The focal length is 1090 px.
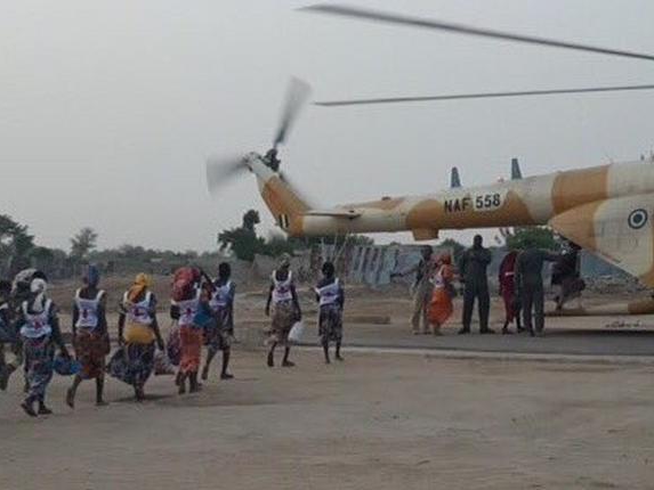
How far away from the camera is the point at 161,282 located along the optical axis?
55.8 meters

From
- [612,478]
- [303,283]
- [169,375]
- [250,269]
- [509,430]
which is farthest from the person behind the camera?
[250,269]

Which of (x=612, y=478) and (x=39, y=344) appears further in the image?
(x=39, y=344)

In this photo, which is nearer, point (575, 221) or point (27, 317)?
point (27, 317)

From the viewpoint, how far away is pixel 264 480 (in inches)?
287

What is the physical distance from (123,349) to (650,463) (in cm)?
627

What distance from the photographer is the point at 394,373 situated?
579 inches

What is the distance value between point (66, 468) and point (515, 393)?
5.82 m

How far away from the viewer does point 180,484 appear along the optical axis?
713 centimetres

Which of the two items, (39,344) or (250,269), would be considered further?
(250,269)

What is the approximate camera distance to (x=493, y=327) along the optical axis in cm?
2379

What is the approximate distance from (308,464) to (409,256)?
4857cm

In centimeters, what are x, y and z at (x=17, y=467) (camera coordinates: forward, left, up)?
(781, 224, -162)

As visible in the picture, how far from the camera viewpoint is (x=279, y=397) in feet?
40.0

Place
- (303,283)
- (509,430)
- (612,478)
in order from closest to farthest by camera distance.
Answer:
(612,478) → (509,430) → (303,283)

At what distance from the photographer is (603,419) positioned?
9.91 m

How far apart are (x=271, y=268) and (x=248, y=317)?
33820mm

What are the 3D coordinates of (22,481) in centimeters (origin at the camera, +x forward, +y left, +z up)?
(725, 205, -159)

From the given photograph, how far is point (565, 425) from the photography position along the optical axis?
9.67 m

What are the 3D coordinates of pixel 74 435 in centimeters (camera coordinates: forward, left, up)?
(944, 220, -167)

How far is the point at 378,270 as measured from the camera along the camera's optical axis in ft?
185

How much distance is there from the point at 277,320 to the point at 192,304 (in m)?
3.03

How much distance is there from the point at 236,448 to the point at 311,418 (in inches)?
68.9
